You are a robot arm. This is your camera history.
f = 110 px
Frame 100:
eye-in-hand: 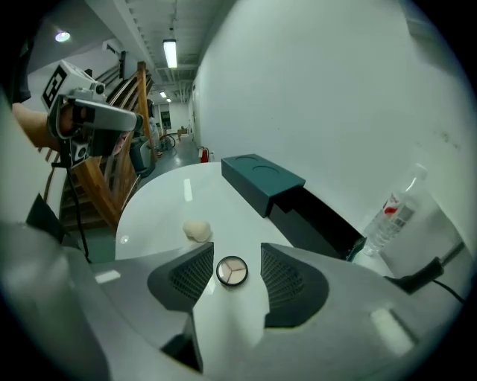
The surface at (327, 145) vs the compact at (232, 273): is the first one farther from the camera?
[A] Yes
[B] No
A
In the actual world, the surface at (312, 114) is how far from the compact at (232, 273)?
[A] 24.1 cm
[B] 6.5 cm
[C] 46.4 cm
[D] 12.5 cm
C
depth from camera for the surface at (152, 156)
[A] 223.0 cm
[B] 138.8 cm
A
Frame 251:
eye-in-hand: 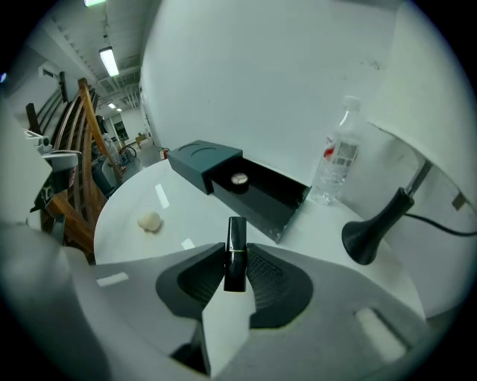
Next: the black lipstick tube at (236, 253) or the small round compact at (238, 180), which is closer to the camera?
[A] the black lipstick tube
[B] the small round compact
A
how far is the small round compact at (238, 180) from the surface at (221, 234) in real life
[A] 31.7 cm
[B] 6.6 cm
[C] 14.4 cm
C
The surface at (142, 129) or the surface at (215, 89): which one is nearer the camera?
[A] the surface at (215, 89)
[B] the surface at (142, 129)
A
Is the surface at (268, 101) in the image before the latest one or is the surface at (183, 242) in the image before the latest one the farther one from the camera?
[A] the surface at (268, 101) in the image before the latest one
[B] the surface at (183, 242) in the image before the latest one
A
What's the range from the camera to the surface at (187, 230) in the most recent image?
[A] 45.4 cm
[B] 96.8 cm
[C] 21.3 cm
C
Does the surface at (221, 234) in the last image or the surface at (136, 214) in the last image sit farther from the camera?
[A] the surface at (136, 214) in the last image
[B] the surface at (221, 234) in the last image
A
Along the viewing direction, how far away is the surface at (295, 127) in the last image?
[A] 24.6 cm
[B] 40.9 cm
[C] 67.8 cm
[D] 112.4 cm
A
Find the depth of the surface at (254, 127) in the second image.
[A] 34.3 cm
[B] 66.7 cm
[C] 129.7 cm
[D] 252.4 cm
A
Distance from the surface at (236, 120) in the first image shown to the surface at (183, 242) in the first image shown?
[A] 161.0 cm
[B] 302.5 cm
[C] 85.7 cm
C
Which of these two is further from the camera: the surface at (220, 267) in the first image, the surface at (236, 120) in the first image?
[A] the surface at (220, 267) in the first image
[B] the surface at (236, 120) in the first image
B
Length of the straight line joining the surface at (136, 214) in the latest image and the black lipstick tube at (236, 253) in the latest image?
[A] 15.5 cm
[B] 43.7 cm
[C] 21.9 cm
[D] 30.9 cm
D
